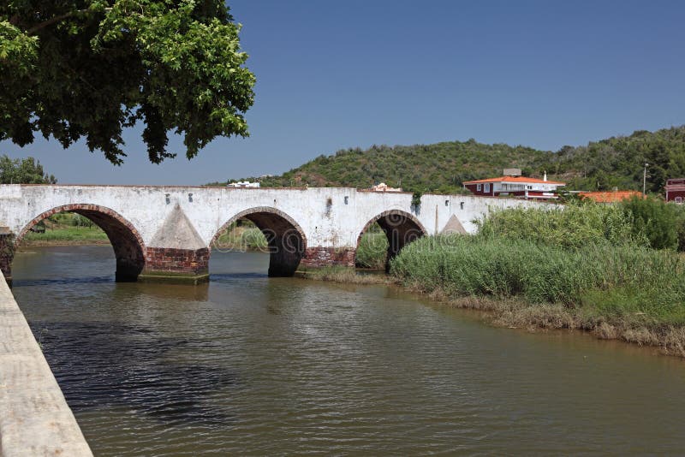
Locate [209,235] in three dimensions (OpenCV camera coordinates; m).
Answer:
(-5.41, 0.30, 24.58)

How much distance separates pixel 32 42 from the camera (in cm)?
649

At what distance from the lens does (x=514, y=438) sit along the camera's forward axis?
845cm

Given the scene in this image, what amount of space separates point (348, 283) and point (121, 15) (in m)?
19.7

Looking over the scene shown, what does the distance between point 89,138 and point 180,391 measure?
14.2 ft

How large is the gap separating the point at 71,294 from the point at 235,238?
79.6ft

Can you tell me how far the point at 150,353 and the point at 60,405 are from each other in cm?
1018

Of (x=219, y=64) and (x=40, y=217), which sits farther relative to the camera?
(x=40, y=217)

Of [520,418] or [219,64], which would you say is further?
[520,418]

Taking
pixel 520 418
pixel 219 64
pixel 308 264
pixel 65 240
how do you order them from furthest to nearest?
pixel 65 240
pixel 308 264
pixel 520 418
pixel 219 64

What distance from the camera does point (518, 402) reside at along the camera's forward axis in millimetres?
9930

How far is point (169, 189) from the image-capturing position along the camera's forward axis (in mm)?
23953

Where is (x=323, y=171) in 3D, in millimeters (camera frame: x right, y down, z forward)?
(-2369, -7003, 74438)

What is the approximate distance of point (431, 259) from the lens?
22875mm

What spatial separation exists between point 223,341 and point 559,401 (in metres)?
7.48

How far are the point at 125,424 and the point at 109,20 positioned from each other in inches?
211

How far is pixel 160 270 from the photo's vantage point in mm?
23453

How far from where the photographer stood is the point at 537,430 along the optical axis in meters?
8.79

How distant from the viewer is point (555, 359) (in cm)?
1276

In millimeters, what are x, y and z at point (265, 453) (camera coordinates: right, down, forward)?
(-1002, 2907, 7828)

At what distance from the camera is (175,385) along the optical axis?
10.4m

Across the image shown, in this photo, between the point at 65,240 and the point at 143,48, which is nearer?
the point at 143,48

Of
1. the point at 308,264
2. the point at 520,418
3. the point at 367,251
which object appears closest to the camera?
the point at 520,418
